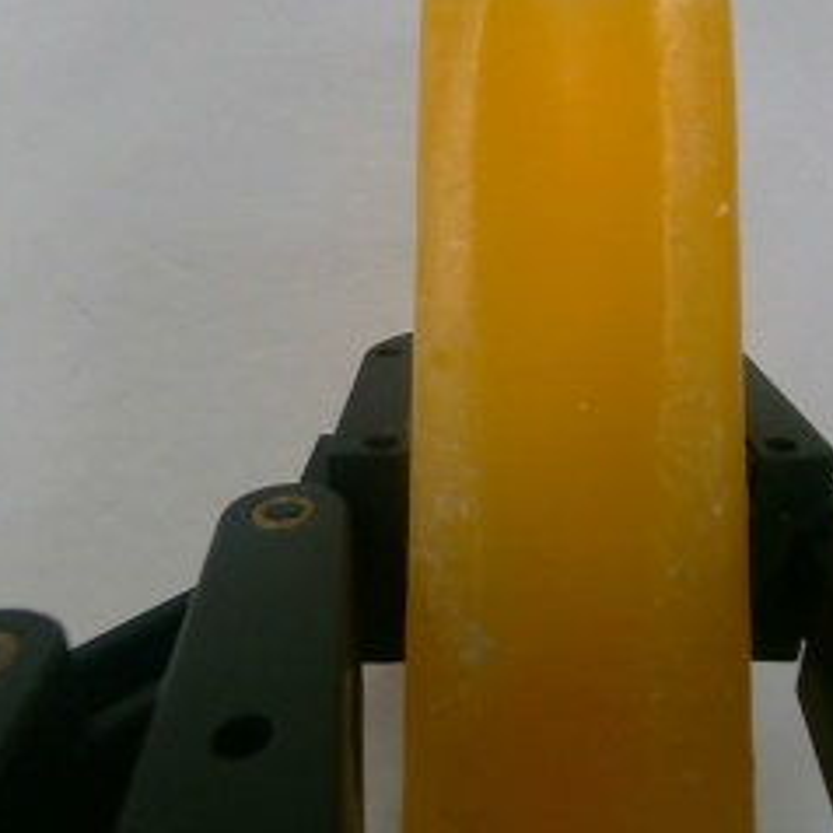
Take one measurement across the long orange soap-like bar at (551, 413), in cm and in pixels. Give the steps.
Physical size ≈ 3.2 cm
Edge pixels: (414, 413), (740, 413)
Size in pixels = 740 − 414 = 326 px
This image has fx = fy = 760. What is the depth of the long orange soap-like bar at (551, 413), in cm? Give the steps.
Depth = focal length × physical size ÷ size in pixels = 760 × 3.2 ÷ 326 = 7.5 cm
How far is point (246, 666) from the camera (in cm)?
5.7
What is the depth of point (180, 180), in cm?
14.2
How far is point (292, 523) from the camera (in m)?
0.07
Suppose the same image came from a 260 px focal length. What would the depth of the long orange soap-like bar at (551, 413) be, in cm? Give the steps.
Depth = focal length × physical size ÷ size in pixels = 260 × 3.2 ÷ 326 = 2.6 cm
